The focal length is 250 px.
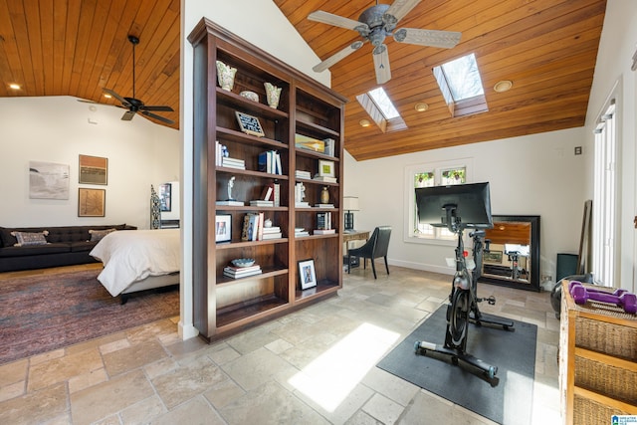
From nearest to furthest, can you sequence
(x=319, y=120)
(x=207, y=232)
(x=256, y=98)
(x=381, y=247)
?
(x=207, y=232), (x=256, y=98), (x=319, y=120), (x=381, y=247)

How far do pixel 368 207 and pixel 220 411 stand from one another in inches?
185

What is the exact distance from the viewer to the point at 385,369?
175cm

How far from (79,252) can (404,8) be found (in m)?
6.50

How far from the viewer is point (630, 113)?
163cm

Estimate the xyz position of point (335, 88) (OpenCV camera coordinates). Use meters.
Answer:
(0.27, -1.90, 3.82)

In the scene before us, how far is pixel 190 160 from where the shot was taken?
2148mm

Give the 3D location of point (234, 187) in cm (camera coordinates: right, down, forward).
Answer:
(-84, -25, 249)

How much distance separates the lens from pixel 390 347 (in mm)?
2049

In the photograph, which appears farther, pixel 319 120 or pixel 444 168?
pixel 444 168

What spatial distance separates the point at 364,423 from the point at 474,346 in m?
1.33

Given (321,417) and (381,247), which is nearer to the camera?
(321,417)

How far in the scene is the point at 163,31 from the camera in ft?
10.5

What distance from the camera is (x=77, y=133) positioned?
215 inches

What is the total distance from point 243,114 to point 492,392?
286 centimetres

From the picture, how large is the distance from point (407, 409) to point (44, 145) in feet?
24.8

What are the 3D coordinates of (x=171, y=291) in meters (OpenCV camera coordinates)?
(-2.03, 1.08, 3.45)

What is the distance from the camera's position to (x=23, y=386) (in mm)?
1548

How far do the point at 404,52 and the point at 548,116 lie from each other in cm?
219

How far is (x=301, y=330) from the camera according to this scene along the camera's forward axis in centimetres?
232

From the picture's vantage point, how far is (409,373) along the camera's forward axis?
1709mm

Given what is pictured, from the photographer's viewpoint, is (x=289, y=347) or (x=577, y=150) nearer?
(x=289, y=347)

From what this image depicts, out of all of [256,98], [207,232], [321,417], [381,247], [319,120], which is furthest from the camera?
[381,247]
